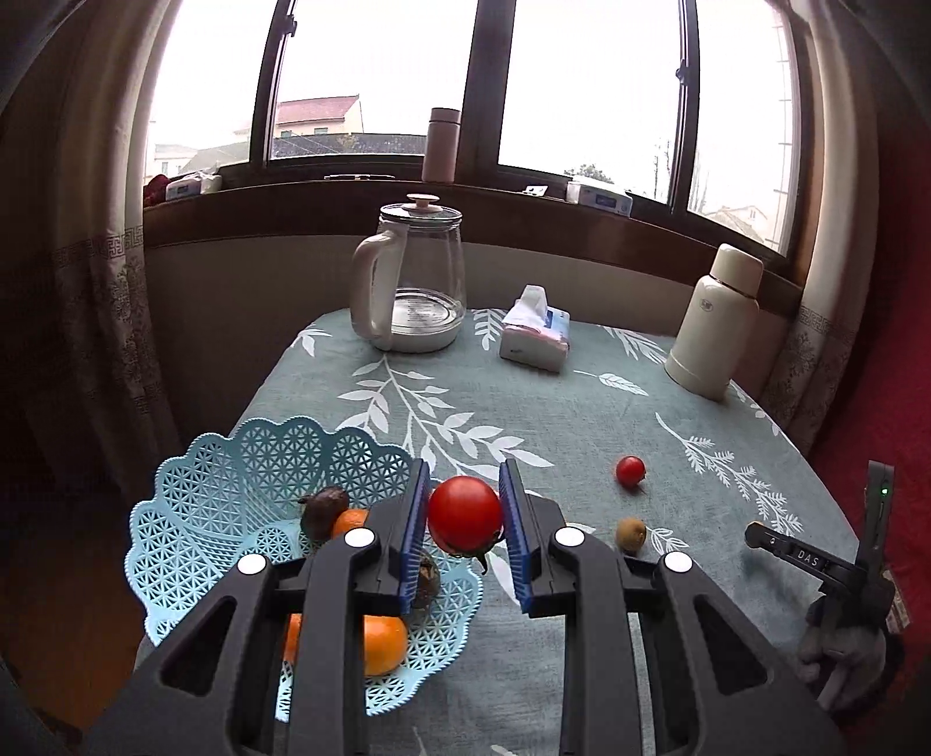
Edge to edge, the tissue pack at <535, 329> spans 9.3 cm.
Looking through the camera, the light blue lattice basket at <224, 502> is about 20.8 cm away.
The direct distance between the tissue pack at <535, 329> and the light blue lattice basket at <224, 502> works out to 41.2 cm.
